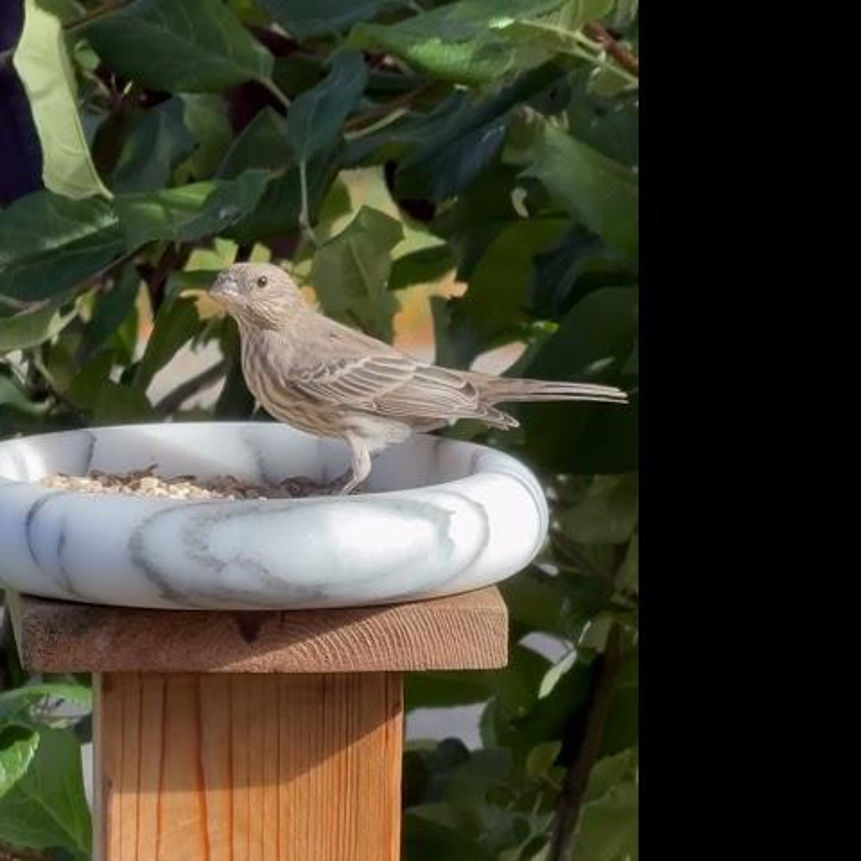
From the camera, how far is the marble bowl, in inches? Roughly 34.4 in.
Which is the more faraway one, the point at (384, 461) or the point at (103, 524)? The point at (384, 461).
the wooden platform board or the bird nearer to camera The wooden platform board.
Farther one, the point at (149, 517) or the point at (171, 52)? The point at (171, 52).
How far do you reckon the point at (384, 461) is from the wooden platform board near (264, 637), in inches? Roughly 7.0 in.
